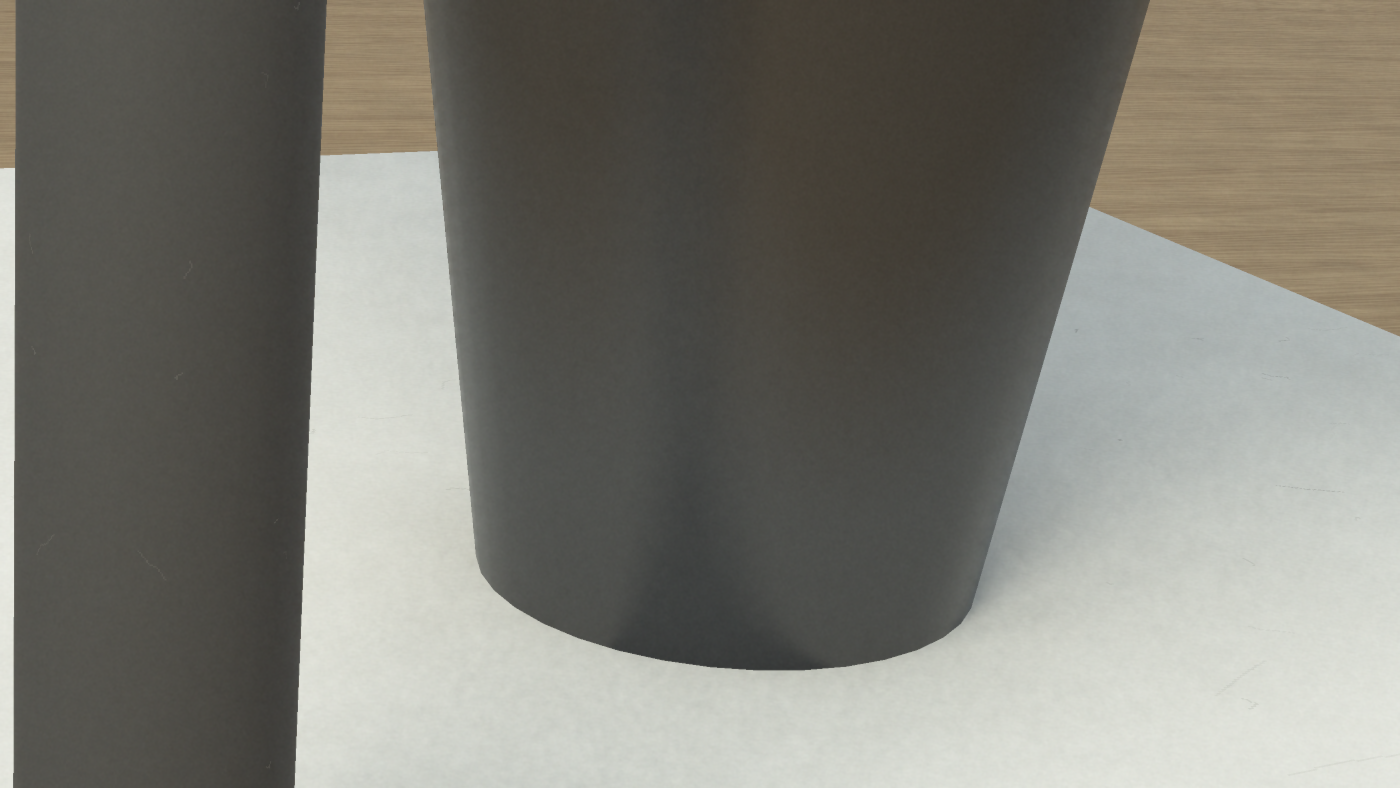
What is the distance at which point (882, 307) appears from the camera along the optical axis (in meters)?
0.249

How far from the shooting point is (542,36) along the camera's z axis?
244mm

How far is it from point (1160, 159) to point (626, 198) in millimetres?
1673

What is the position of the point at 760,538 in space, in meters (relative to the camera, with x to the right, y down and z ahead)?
(0.006, 0.014, 0.259)

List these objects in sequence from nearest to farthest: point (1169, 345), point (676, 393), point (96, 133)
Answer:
point (96, 133) → point (676, 393) → point (1169, 345)

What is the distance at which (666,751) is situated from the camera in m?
0.247

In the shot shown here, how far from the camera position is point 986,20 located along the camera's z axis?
9.40 inches

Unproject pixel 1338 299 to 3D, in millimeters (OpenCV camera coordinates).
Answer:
(381, -56, 1547)

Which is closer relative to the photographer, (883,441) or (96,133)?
(96,133)

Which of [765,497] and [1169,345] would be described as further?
[1169,345]

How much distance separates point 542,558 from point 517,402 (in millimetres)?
17

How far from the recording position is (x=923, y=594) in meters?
0.271

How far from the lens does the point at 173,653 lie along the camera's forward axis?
0.164m

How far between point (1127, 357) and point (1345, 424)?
0.036m

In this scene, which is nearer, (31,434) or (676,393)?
(31,434)

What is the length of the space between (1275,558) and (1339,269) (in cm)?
135.1

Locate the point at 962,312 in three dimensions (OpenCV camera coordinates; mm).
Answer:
(26, -8, 254)

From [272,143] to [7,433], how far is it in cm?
16.7

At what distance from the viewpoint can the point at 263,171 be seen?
0.516ft

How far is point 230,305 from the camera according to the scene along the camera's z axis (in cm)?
15.9

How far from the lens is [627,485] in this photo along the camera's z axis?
25.9 centimetres

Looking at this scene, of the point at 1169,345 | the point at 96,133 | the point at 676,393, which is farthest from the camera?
the point at 1169,345

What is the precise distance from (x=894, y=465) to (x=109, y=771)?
11.0cm
